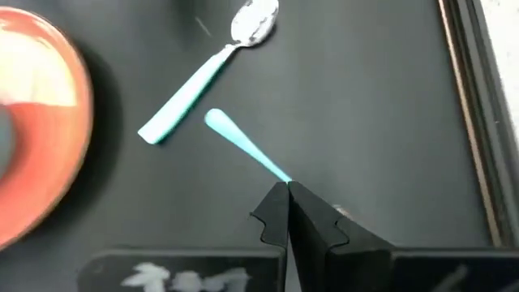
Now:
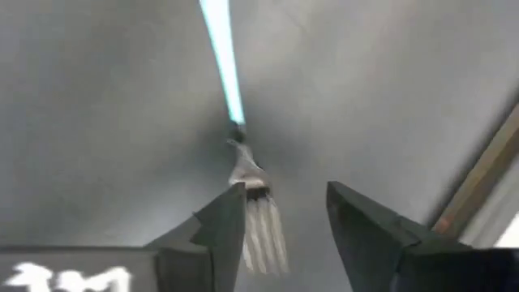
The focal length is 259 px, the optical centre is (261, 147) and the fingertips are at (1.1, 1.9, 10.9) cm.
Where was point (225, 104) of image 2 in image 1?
[273, 174]
